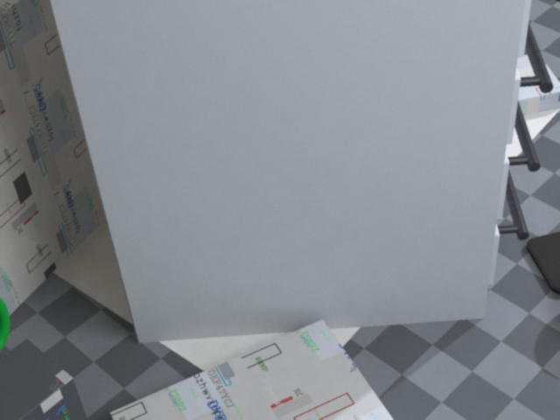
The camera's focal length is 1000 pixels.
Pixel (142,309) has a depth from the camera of 0.89 metres.
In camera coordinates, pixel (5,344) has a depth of 0.94 metres.
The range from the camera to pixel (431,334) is 0.91 metres.
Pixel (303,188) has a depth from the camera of 0.80 metres.
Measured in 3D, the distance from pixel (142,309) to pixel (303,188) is 0.20 metres.
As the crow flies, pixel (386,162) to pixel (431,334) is 0.21 metres.
